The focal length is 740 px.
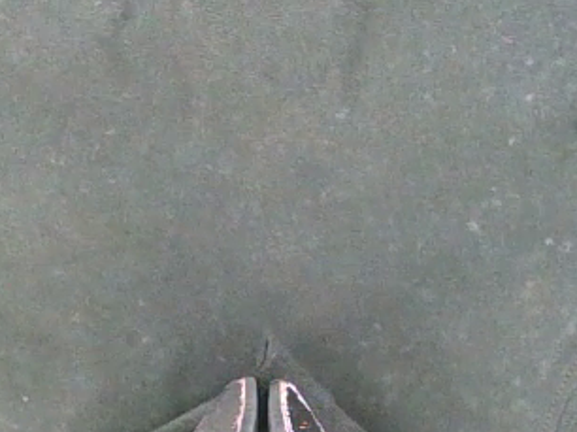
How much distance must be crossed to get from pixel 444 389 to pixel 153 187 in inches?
3.80

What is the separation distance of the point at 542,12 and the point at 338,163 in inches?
2.36

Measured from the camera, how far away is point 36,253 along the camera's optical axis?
19.9cm

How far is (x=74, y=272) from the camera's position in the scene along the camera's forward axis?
0.200 m

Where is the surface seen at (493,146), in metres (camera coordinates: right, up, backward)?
(0.052, 0.017, -0.192)

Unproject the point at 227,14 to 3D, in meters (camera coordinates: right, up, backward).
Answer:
(-0.015, 0.049, -0.188)

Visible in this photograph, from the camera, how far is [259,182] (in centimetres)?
19.6

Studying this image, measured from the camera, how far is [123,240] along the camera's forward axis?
19.9cm

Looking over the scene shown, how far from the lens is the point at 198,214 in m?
0.197

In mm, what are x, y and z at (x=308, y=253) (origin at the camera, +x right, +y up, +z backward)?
(5, -10, -198)

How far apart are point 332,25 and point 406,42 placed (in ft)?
0.061

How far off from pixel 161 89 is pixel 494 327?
10.8 cm

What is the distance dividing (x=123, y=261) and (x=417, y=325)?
0.081m

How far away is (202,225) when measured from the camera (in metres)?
0.198

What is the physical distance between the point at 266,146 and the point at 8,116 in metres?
0.067

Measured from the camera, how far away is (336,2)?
0.187m

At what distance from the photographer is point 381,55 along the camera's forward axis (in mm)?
190

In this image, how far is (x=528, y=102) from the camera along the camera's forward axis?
0.623 ft
